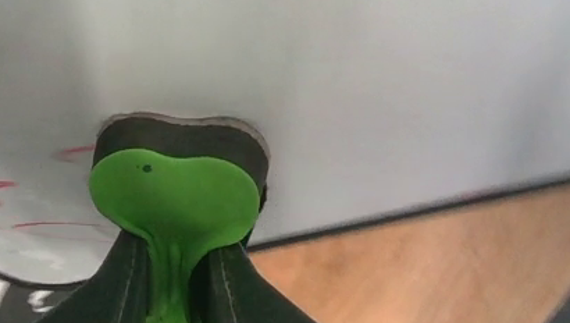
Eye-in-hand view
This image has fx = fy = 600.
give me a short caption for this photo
gripper holding green eraser on whiteboard

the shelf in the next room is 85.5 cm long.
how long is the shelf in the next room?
the shelf in the next room is 85.5 cm long.

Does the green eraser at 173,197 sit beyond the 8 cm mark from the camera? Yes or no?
Yes

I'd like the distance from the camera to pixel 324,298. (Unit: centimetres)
28.6 cm

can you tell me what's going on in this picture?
a dark gripper is holding a green object with a dark pad against a white board that has some red marks on it, with a wood-coloured surface beside it.

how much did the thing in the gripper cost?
i can't tell its price from a photo.

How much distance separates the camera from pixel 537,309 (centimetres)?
36.5 cm

